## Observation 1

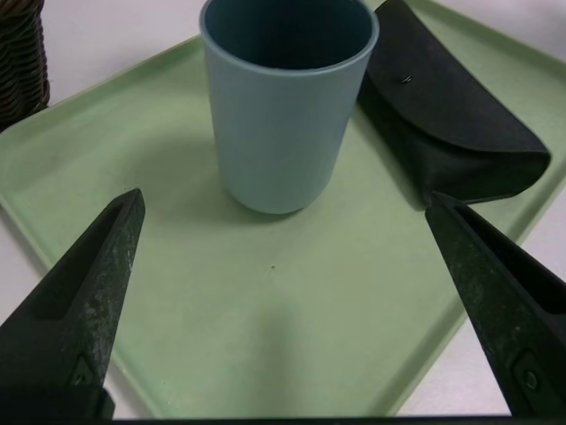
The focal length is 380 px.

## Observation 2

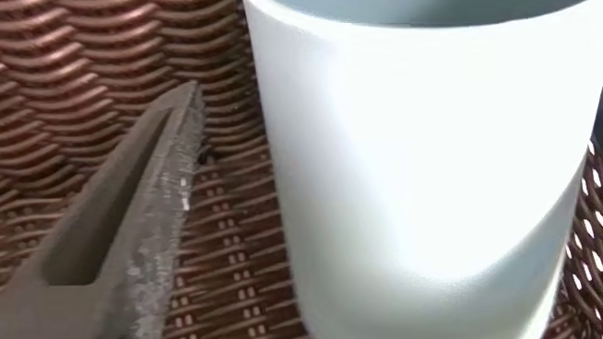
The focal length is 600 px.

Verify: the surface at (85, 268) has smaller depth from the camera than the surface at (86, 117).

yes

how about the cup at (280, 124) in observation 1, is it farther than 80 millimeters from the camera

yes

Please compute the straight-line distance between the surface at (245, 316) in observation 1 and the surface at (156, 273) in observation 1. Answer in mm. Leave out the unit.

53

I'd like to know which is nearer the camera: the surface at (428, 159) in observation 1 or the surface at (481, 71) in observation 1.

surface at (428, 159) in observation 1

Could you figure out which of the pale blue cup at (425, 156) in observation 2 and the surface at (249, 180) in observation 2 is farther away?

surface at (249, 180) in observation 2

